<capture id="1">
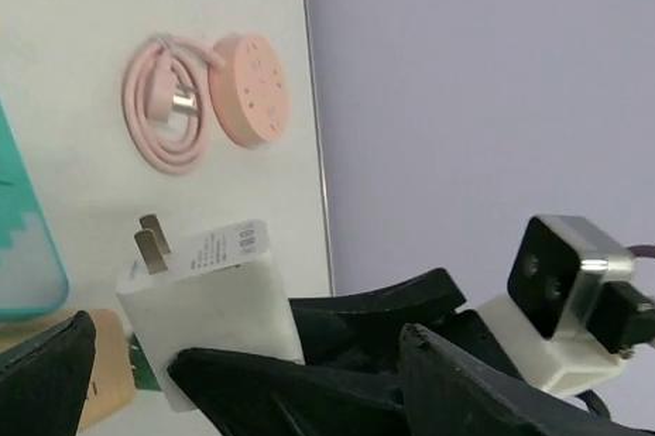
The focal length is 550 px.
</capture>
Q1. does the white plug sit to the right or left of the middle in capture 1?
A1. Left

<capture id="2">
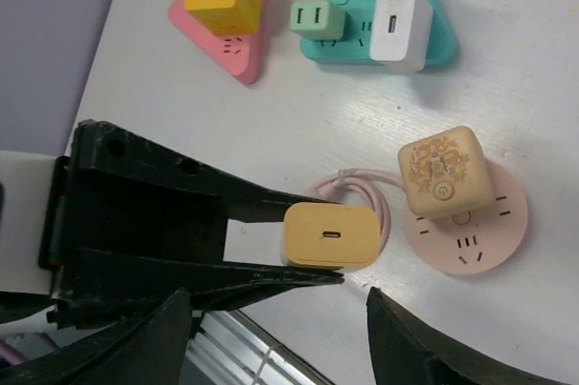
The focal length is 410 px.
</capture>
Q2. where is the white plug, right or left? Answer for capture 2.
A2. Right

